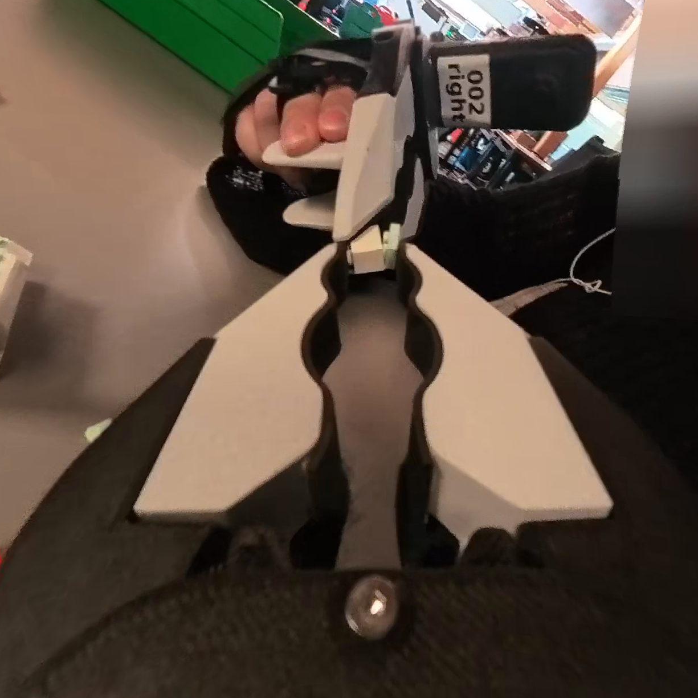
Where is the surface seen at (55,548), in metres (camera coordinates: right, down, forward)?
(-0.037, 0.024, 0.065)

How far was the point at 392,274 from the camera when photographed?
1.226 feet

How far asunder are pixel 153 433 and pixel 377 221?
0.101 metres

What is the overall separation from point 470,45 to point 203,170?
0.681 feet

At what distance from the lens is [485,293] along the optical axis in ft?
1.437

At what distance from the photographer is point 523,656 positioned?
5.0 centimetres

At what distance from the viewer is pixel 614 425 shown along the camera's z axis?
0.076 m

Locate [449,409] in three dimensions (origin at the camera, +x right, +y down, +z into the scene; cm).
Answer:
(1.8, 0.9, 8.0)

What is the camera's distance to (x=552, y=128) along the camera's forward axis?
22.3cm

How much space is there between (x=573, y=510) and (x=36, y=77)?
15.60 inches

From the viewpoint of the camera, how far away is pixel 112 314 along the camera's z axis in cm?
20.1

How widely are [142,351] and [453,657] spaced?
177 millimetres

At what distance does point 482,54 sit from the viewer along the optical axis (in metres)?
0.216

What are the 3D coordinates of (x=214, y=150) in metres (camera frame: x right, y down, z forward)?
(-0.111, -0.169, 0.370)

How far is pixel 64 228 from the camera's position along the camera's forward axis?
22.0cm

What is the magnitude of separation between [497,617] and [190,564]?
0.037 m

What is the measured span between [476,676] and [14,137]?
315 mm

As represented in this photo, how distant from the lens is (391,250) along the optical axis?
0.449 feet
